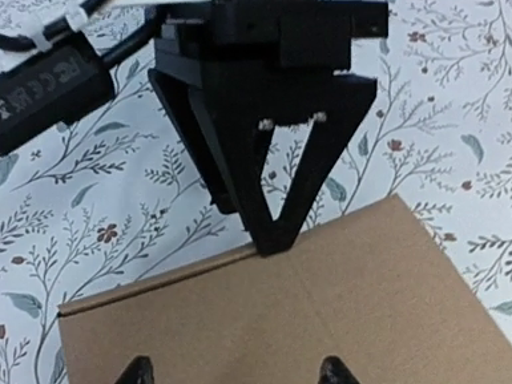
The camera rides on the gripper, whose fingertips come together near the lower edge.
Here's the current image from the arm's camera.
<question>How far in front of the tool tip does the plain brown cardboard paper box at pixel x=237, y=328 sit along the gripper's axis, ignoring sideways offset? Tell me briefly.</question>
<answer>About 55 millimetres, forward only.</answer>
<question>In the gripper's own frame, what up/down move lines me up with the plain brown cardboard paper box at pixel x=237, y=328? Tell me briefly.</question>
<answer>Go 43 millimetres down.</answer>
